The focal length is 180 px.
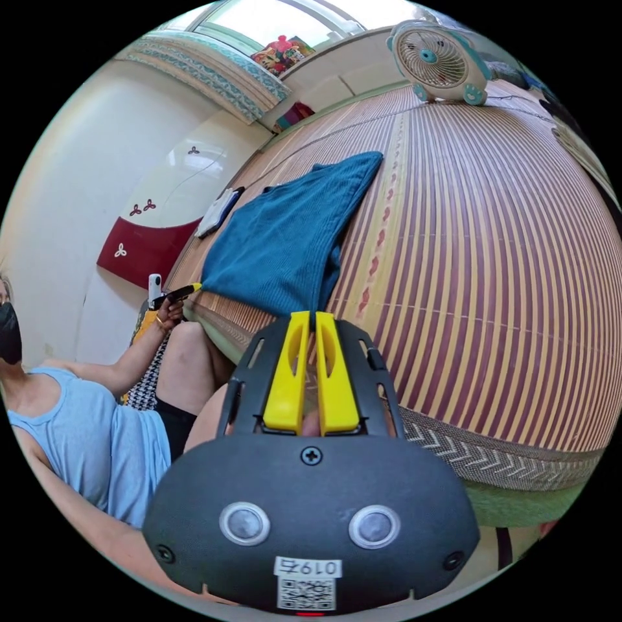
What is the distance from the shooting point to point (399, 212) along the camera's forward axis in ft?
0.768

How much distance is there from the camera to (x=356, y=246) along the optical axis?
0.890 feet

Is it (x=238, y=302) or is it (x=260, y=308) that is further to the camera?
(x=238, y=302)

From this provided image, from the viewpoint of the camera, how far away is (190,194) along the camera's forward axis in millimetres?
1257

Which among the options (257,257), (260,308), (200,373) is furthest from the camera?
(200,373)

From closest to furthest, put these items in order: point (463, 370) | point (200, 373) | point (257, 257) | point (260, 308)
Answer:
point (463, 370)
point (260, 308)
point (257, 257)
point (200, 373)

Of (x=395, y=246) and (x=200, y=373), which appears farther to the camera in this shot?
(x=200, y=373)

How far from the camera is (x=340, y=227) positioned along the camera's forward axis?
28.0 centimetres

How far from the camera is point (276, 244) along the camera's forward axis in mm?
413

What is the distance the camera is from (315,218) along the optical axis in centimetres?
34.6

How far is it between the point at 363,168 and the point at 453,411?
0.433 metres

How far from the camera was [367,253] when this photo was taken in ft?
0.827

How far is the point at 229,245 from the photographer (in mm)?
642

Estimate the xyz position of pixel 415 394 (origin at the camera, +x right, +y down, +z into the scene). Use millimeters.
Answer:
(98, 77, 149)

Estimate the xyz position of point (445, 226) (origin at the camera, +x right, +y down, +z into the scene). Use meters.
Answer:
(0.168, -0.111, 0.179)

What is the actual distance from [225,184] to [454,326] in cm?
210.9

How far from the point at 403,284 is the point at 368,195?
0.214 metres

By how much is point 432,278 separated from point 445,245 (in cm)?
5.0

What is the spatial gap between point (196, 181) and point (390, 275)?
6.654 feet

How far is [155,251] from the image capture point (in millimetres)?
1166

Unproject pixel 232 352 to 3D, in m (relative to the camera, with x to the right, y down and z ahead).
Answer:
(-0.214, 0.100, 0.449)

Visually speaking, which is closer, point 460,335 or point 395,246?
point 460,335

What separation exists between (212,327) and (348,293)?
1.712ft
